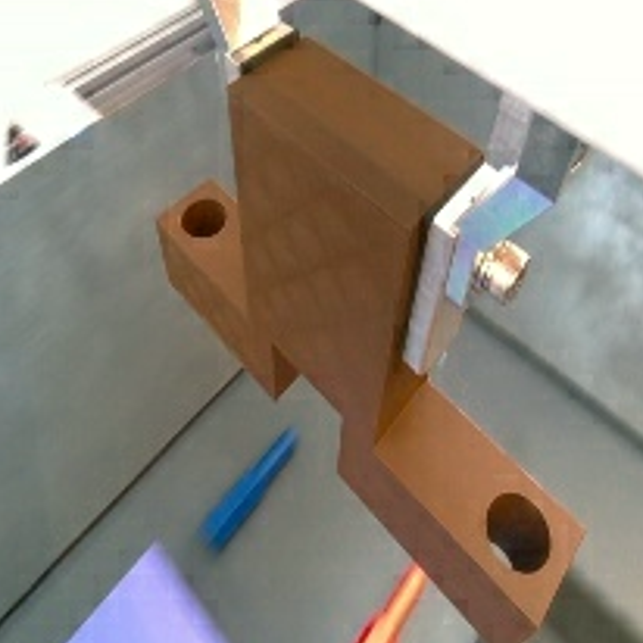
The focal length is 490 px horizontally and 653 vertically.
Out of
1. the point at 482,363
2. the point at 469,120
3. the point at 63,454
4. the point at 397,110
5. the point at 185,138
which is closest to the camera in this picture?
the point at 397,110

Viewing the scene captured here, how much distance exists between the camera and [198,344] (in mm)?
455

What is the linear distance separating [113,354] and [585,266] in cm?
43.7

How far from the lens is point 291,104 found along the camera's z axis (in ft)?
0.445

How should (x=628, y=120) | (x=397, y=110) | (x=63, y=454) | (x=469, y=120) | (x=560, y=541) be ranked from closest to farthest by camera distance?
(x=628, y=120), (x=397, y=110), (x=560, y=541), (x=63, y=454), (x=469, y=120)

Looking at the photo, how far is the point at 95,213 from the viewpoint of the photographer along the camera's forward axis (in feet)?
1.328

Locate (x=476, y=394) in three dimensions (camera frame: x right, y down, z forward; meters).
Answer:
(0.150, 0.054, 0.475)

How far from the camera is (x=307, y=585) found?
0.380 m

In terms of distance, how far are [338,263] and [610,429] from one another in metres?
0.426

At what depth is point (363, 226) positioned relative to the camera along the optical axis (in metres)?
0.121

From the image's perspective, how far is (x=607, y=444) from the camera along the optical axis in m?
0.448

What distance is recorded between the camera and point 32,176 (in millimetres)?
381

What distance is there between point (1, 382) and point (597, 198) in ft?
1.733

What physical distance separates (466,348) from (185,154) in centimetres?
31.0

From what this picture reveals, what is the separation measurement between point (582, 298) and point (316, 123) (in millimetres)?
425

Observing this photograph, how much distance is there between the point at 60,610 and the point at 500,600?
0.353 metres

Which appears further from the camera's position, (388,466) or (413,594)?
(413,594)

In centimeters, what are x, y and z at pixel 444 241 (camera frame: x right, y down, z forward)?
(2.8, -1.3, 11.2)

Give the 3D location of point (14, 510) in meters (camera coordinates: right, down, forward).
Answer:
(-0.236, 0.109, 0.361)

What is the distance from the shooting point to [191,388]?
1.478 feet

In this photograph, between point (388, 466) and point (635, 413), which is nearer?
point (388, 466)

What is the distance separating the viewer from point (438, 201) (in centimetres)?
11.6

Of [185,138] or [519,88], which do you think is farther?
[185,138]
